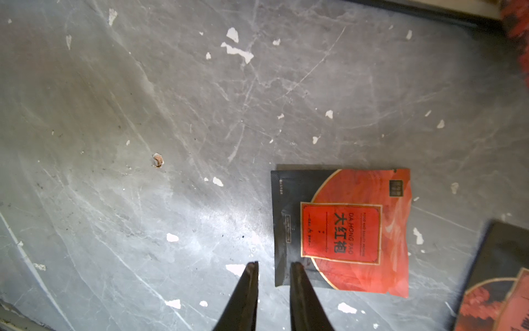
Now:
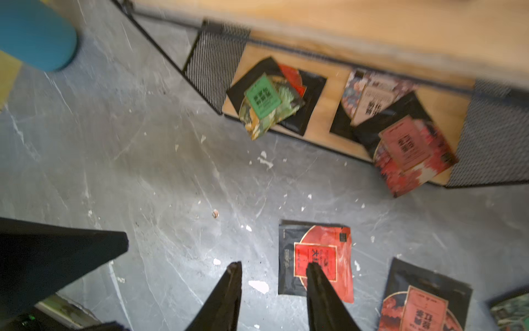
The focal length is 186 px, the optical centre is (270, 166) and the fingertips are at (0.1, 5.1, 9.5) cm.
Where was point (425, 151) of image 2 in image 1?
out of view
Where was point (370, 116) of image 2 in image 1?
out of view
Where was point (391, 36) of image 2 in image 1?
out of view
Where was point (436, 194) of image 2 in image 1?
out of view
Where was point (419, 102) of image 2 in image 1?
out of view
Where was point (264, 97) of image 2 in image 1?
out of view
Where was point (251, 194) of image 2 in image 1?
[216, 120]
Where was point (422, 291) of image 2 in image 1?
out of view
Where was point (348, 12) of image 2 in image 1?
out of view
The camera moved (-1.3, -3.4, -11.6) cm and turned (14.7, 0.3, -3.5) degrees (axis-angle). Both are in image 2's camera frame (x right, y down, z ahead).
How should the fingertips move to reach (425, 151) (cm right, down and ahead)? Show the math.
Match in image 1: out of view, so can't triangulate
Depth ≈ 20.7 cm
Right of the camera = (x - centre x) × depth / focal length = (425 - 270) × 20.7 / 186 = 17.2 cm
Down from the camera = (y - centre y) × depth / focal length = (151 - 166) × 20.7 / 186 = -1.7 cm
Offset = (right, down, depth) - fingertips = (17.2, -1.7, 20.7) - (0.1, 5.1, 9.5) = (17.1, -6.8, 11.2) cm
Would the fingertips close on that exact spot? no
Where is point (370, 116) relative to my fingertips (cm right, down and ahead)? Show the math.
Match in image 1: out of view, so can't triangulate
Depth ≈ 22.6 cm
Right of the camera ≈ 12.1 cm
Down from the camera ≈ -5.7 cm
Offset = (right, down, depth) - fingertips = (12.1, -5.7, 22.6) - (0.1, 5.1, 9.5) = (12.0, -10.8, 13.1) cm
Would the fingertips close on that exact spot? no
